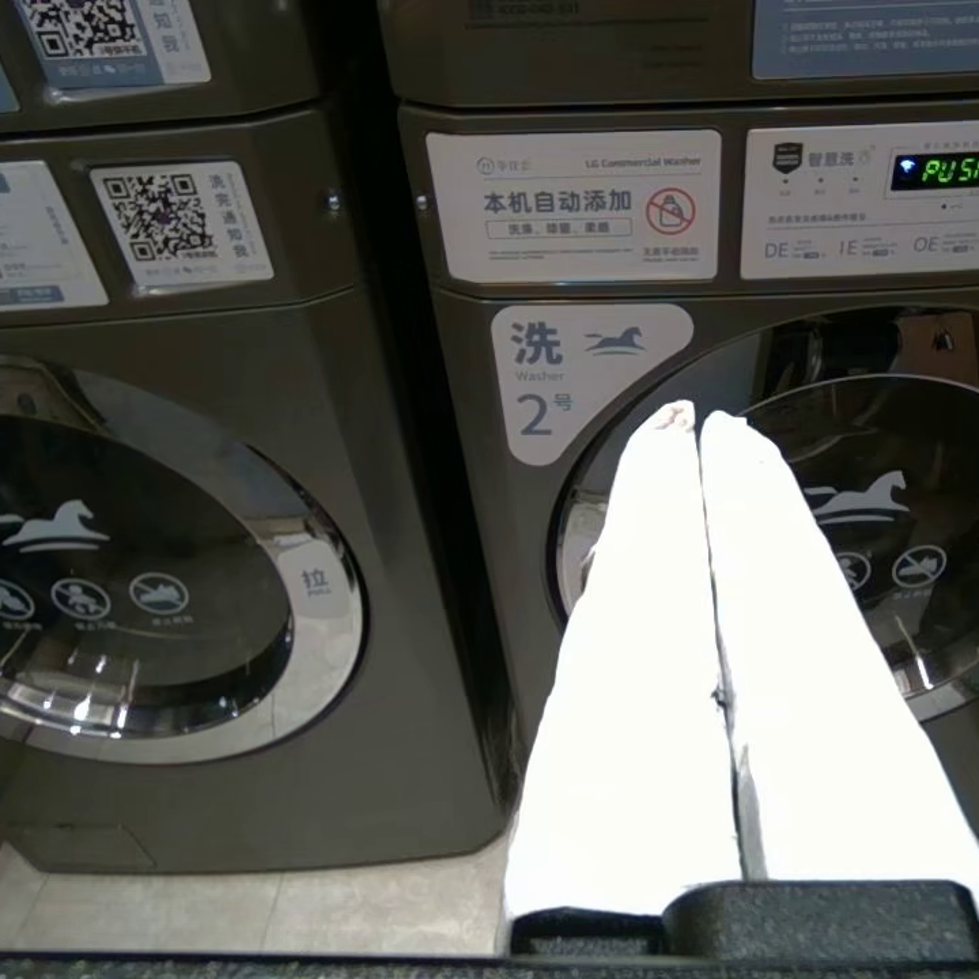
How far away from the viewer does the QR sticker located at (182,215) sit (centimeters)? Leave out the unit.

61.1

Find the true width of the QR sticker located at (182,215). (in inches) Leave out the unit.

3.9

